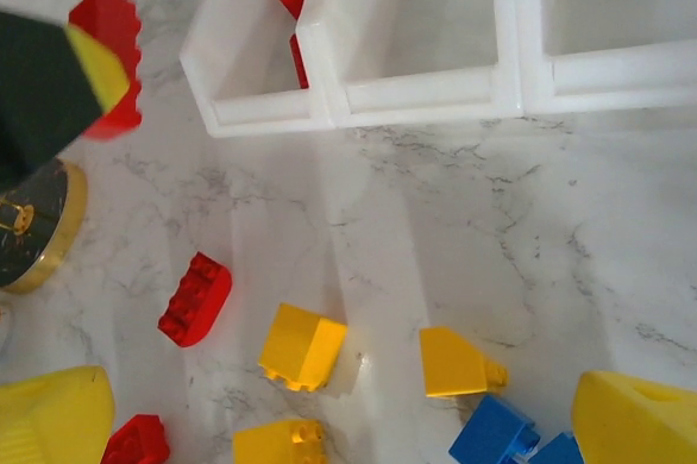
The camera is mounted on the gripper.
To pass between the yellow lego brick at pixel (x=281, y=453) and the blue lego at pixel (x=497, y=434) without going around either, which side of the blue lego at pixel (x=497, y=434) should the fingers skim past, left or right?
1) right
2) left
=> 2
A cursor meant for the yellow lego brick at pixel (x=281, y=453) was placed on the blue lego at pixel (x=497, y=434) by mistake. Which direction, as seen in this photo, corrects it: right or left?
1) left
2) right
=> 1
